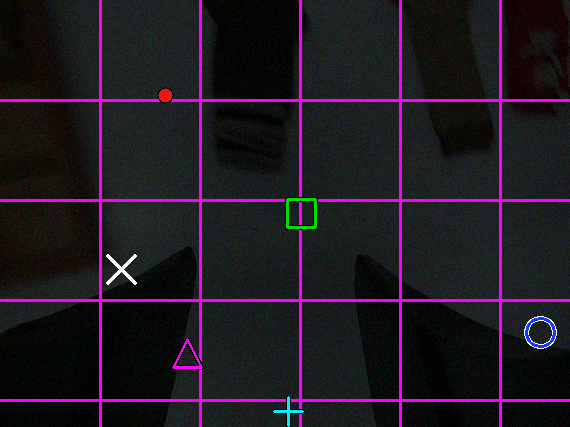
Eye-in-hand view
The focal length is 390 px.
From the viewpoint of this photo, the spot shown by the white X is 350 mm away.
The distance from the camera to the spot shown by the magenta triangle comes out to 357 mm.
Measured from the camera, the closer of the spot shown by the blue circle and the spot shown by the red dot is the spot shown by the red dot.
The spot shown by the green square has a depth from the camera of 393 mm.
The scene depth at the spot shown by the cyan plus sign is 375 mm.
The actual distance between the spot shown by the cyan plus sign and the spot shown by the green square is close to 195 mm.
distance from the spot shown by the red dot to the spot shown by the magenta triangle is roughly 243 mm
